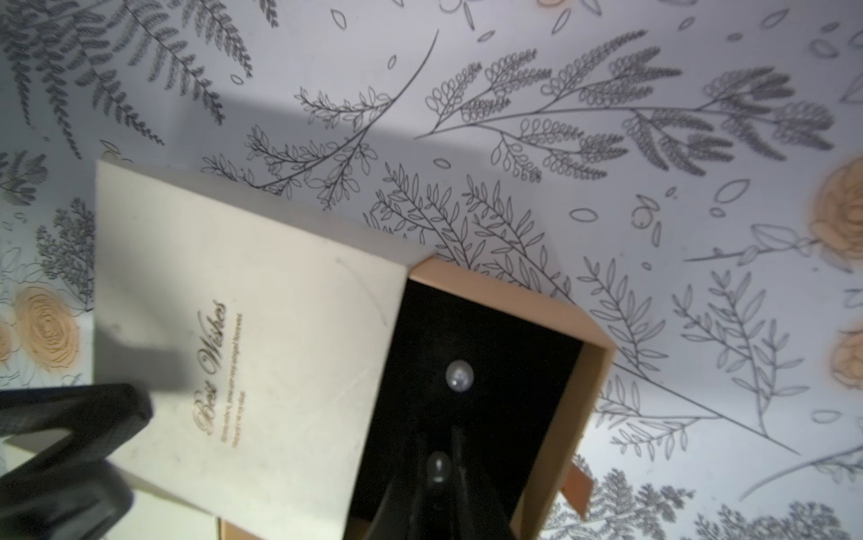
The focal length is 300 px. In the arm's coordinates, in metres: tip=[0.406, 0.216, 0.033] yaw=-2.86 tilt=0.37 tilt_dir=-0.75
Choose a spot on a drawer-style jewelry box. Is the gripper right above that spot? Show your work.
Drawer-style jewelry box: at (242, 299)
Where the gripper would land: (437, 445)
Error right in the image ≈ -0.050 m
Error up in the image ≈ 0.045 m
Image right, in the arm's axes = (cos(yaw), sin(yaw)) = (cos(-2.86), sin(-2.86)) = (-0.961, -0.278)
Image up, in the arm's axes = (-sin(yaw), cos(yaw)) = (0.278, -0.961)
Move = error right · image right + error up · image up = -0.050 · (-0.961, -0.278) + 0.045 · (0.278, -0.961) = (0.061, -0.029) m
Goal = tip + move = (0.406, 0.216) + (0.061, -0.029) = (0.467, 0.187) m
Distance to move = √(0.061² + (-0.029)²) = 0.068 m
Lined up (within 0.02 m)? 0.068 ≥ 0.02, so no
